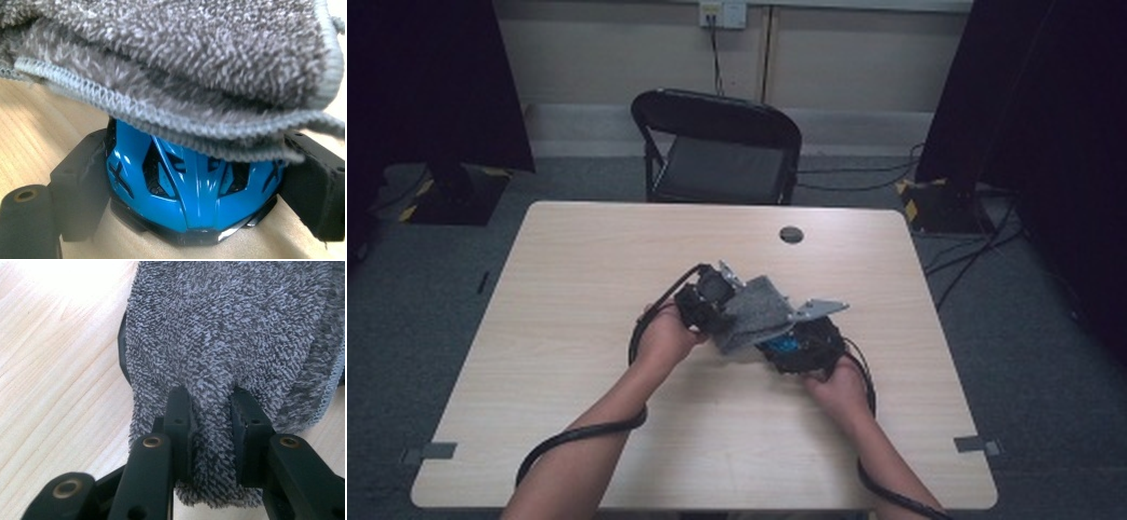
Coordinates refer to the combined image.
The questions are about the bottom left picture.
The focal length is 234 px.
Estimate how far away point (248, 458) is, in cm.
7.7
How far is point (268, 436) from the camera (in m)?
0.074
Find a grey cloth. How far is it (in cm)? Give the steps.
Location: (237, 331)
Endpoints: (130, 384), (336, 384)
Size in the image = 336 - 130 = 206 px
Actual size ≈ 10.6 cm
Distance from the camera = focal length · actual size / size in the image = 234 · 10.6 / 206 = 12.0 cm
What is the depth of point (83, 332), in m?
0.186
